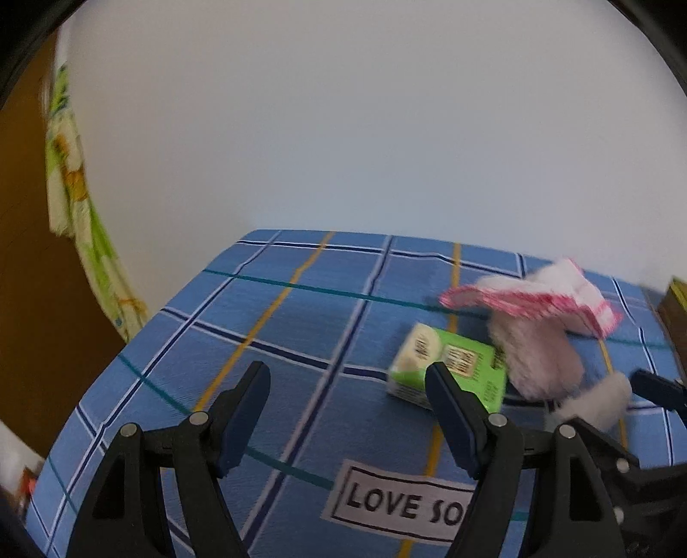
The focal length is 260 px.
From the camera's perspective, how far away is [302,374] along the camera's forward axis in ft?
0.588

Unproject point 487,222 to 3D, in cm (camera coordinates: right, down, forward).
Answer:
(16.2, -8.3, 26.5)

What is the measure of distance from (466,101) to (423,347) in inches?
9.58

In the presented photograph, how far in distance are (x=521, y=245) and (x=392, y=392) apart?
0.797ft

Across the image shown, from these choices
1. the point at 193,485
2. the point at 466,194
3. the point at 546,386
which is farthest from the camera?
the point at 466,194

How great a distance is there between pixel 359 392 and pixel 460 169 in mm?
242

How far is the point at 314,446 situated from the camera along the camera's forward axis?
0.136 metres

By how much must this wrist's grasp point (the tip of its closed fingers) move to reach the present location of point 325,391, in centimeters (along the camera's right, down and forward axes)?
(-1.4, 2.9, 3.7)

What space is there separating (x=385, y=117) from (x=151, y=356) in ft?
1.113

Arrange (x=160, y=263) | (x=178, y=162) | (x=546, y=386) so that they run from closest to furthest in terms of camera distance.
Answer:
(x=546, y=386) < (x=178, y=162) < (x=160, y=263)

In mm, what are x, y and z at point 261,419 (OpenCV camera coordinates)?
(-55, 81, 152)

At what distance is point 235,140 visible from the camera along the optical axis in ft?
0.986

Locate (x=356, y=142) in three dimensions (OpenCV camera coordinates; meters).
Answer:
(0.011, -0.171, 0.263)

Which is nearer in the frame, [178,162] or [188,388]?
[188,388]

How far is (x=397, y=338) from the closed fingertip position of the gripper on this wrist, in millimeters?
77

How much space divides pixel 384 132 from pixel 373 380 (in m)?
0.247

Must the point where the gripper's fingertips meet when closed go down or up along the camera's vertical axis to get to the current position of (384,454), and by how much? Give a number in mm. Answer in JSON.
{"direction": "down", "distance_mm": 54}

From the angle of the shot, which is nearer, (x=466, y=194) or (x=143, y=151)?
(x=466, y=194)

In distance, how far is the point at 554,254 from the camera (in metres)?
0.249

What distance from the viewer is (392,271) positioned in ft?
0.864

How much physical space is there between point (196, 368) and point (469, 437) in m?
0.203

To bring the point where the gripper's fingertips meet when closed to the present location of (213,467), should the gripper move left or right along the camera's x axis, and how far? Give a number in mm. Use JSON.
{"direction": "left", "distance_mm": 37}

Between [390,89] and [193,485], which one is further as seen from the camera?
[390,89]

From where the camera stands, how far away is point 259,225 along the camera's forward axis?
381 millimetres

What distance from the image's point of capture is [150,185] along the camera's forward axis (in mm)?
407

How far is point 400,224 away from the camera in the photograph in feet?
1.006

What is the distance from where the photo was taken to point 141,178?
0.405 m
